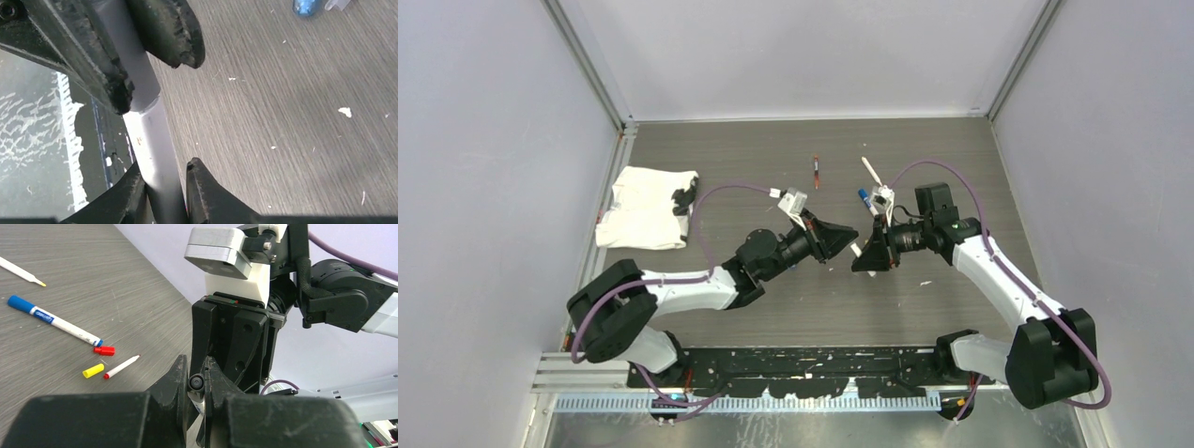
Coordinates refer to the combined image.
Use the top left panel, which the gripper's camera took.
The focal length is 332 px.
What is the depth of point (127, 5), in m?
0.085
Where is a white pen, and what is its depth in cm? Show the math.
Position in the image: (159, 151)
Edge pixels: (132, 143), (170, 133)
Size in the image = √((170 − 132)² + (143 − 133)²) = 39 px
Physical size ≈ 1.3 cm
Distance = focal length × physical size / size in the image = 332 × 1.3 / 39 = 11.1 cm
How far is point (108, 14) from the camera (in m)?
0.081
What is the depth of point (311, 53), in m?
0.276
